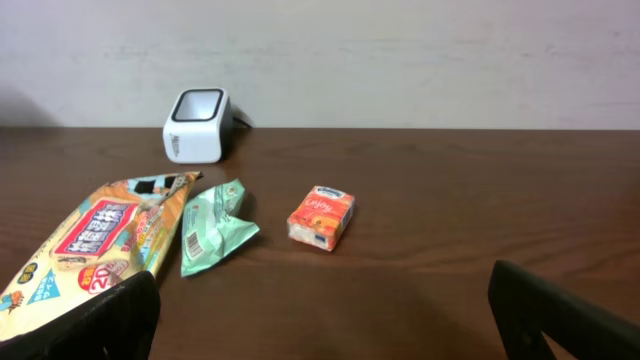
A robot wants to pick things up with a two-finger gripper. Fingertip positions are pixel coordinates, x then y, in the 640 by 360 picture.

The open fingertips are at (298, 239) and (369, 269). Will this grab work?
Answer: No

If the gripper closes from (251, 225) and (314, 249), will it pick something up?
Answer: No

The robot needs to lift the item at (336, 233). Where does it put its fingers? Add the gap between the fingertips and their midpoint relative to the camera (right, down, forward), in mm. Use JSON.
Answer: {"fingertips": [[285, 219], [360, 238]], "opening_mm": 89, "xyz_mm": [5, 54, 353]}

